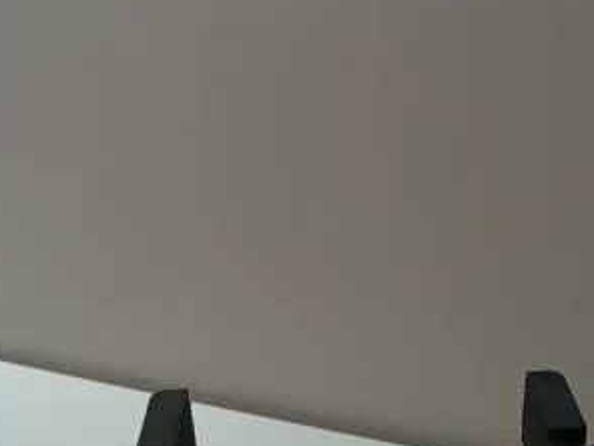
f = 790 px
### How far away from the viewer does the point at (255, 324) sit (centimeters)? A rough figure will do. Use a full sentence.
The camera is separated from the point at (255, 324) by 47 centimeters.

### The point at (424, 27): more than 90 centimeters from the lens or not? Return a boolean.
false

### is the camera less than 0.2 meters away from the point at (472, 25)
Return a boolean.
false

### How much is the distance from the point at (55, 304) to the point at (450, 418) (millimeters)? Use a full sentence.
The segment joining the point at (55, 304) and the point at (450, 418) has a length of 257 millimeters.

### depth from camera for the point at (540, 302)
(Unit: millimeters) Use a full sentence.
Relative to the camera, the point at (540, 302) sits at a depth of 400 millimeters.

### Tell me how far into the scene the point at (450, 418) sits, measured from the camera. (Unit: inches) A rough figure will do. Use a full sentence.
The point at (450, 418) has a depth from the camera of 17 inches.

